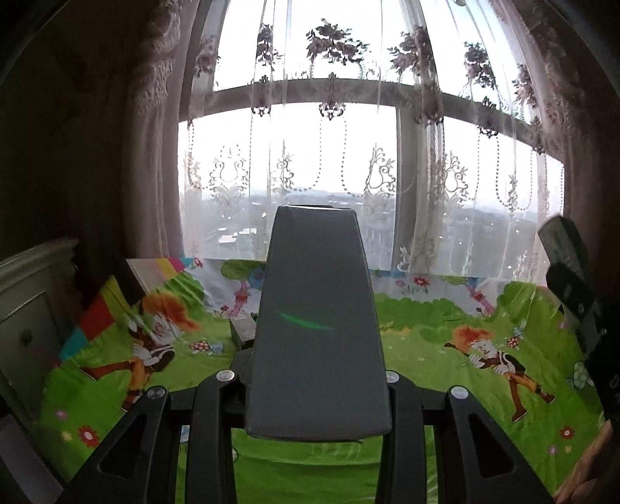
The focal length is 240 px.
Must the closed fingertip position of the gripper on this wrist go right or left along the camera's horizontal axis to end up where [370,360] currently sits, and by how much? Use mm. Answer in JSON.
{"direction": "right", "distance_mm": 18}

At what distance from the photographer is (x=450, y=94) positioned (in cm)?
45.5

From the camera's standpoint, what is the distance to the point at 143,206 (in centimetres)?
40.3

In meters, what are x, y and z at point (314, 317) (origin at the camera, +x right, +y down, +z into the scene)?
(0.003, 0.015, 0.069)

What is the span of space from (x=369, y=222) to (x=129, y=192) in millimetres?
595

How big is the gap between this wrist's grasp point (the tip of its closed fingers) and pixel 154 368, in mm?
312

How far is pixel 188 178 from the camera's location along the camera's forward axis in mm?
589

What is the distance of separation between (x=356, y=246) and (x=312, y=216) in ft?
0.077

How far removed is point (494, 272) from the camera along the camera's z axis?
588mm

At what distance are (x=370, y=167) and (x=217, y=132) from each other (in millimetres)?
442

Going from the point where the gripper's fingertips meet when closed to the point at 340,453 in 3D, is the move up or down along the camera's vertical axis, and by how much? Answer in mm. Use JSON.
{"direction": "down", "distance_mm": 157}

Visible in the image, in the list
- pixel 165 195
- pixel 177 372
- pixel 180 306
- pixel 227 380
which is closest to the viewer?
pixel 227 380

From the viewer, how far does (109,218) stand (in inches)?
14.64

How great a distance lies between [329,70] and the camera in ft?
1.488

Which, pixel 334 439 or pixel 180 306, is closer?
pixel 334 439

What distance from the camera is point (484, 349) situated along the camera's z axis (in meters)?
0.336

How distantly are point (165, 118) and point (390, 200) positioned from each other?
24.33 inches

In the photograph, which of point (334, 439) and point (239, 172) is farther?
point (239, 172)

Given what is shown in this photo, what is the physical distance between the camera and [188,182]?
1.943 feet

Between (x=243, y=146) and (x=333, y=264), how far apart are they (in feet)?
2.059

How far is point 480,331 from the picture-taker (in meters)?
0.395

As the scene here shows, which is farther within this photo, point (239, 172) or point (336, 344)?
point (239, 172)

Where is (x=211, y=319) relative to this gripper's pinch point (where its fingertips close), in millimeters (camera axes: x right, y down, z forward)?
(-194, 73, 331)

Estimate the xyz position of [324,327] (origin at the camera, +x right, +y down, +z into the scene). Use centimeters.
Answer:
(0.5, 1.7, 6.6)

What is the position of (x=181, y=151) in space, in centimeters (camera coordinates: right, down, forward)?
(-33.8, -31.8, 53.6)

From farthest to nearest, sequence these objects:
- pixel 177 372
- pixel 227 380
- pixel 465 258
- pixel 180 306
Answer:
pixel 465 258
pixel 180 306
pixel 177 372
pixel 227 380

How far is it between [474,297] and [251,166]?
2.274 ft
